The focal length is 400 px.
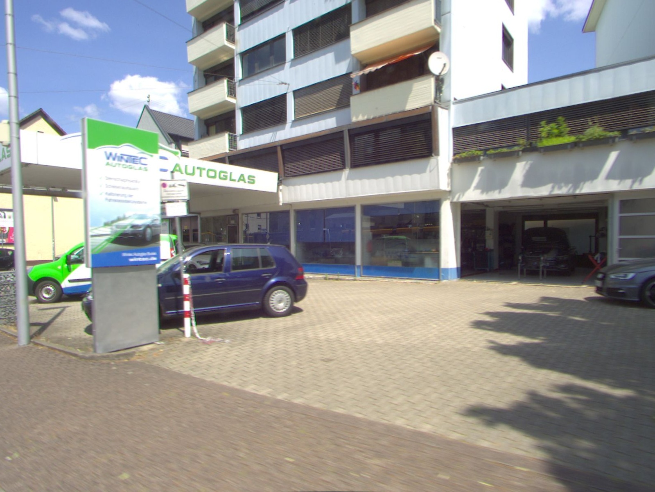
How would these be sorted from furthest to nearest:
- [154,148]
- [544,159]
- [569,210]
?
[569,210]
[544,159]
[154,148]

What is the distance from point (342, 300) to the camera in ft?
32.2

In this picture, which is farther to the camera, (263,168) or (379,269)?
(263,168)

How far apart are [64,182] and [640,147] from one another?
19941 mm

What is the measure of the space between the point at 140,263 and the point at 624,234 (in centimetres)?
1253

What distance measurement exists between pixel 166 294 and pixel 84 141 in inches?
104

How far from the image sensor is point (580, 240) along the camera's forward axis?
20.0m

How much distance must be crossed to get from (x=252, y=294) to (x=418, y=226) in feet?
46.2

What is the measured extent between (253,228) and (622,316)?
16.1 metres

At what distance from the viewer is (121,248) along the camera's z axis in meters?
5.61

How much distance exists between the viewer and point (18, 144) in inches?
239

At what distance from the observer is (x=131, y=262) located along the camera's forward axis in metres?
5.75

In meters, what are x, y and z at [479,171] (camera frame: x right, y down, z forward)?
(5.01, -2.36, 13.27)

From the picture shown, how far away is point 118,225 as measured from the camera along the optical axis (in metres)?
5.60

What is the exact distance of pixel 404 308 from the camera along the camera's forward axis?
335 inches

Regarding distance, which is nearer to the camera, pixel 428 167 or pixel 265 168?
pixel 428 167

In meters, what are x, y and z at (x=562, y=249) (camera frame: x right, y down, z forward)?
(9.21, 0.15, 15.66)

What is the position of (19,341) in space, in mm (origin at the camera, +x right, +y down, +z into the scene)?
(-4634, 1377, 6069)

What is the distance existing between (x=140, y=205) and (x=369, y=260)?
38.3ft

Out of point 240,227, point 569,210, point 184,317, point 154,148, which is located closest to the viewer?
point 154,148

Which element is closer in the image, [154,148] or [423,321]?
[154,148]

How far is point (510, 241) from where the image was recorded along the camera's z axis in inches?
870

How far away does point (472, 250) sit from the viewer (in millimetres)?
19161
